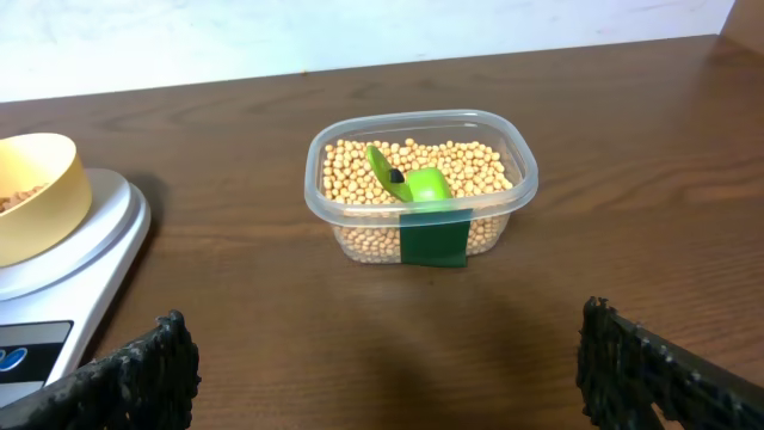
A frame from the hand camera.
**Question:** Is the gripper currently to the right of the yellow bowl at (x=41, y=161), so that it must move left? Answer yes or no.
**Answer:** yes

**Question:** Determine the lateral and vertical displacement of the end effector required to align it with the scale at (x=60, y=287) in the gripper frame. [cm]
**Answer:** left: 22.9 centimeters; down: 9.2 centimeters

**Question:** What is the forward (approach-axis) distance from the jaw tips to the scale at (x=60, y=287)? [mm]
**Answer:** 155 millimeters

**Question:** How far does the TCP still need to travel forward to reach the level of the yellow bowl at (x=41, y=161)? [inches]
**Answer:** 9.2 inches

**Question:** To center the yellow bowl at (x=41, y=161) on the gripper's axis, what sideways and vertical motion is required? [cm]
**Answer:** left: 28.2 centimeters; down: 2.3 centimeters

